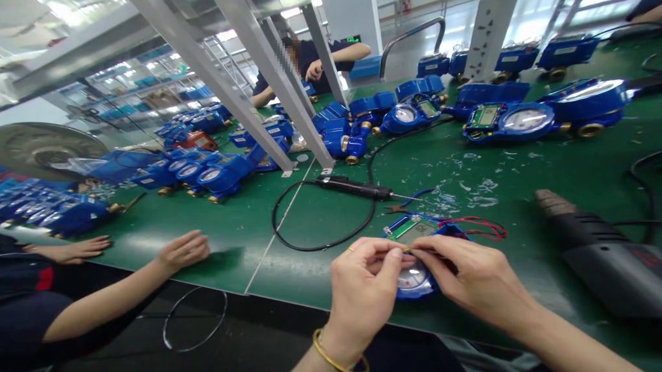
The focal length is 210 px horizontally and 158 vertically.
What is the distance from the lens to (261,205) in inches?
21.84

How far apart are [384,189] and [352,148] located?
7.88 inches

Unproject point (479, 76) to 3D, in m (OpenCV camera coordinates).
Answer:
(0.325, -0.318, 0.450)

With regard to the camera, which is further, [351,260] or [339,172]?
[339,172]

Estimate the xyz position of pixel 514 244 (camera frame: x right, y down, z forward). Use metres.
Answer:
(0.287, 0.122, 0.311)

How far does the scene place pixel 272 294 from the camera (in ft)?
1.188

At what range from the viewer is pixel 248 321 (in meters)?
0.965

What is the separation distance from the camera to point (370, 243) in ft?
0.729

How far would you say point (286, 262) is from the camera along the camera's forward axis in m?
0.403

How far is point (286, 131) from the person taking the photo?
72.1 centimetres

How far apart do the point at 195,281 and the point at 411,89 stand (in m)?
0.874

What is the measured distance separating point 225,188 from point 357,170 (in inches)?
14.91

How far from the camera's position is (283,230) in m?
0.465

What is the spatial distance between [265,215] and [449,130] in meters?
0.620

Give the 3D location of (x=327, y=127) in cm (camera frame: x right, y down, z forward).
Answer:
(-1.0, -23.2, 62.1)

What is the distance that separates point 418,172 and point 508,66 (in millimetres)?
642

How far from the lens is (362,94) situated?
1389 mm

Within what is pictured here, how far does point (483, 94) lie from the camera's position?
20.29 inches

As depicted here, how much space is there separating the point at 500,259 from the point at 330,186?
37.6cm
